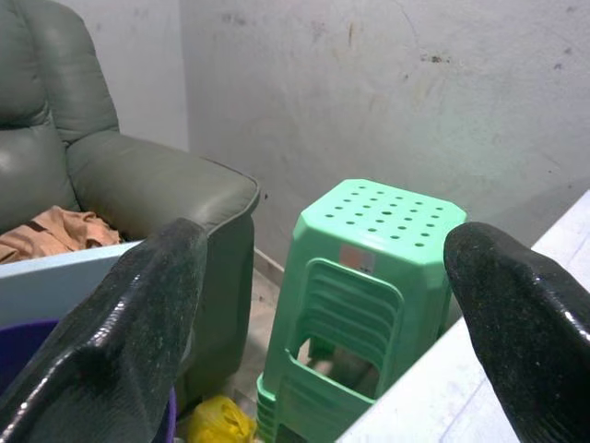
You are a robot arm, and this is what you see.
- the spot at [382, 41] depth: 84.9 cm.
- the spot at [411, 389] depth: 17.7 cm.
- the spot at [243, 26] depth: 115.9 cm.
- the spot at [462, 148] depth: 78.8 cm.
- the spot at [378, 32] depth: 84.9 cm.
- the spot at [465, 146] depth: 78.3 cm.
